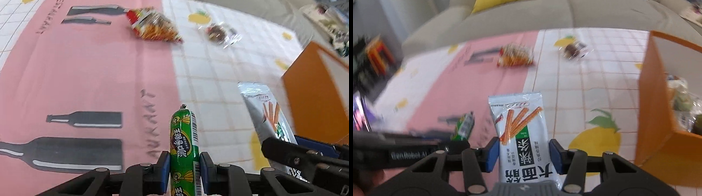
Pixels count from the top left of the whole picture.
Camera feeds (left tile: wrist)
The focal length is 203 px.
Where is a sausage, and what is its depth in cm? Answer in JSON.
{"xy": [184, 158], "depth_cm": 13.6}
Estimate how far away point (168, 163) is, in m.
0.131
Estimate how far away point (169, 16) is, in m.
0.416
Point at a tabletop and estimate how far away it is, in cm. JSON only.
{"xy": [50, 63], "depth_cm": 25.2}
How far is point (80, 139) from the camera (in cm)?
21.1
